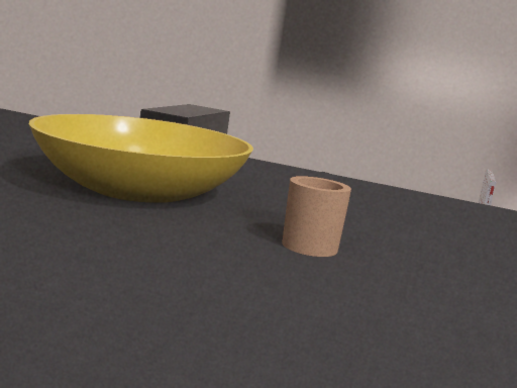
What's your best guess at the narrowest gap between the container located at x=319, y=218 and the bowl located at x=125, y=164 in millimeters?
47 mm
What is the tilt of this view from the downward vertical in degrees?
77 degrees
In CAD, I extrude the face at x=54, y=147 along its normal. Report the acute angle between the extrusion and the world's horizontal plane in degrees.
27 degrees
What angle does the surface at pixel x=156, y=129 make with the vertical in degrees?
26 degrees
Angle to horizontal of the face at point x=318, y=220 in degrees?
88 degrees
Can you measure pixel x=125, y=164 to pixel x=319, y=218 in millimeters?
116 mm
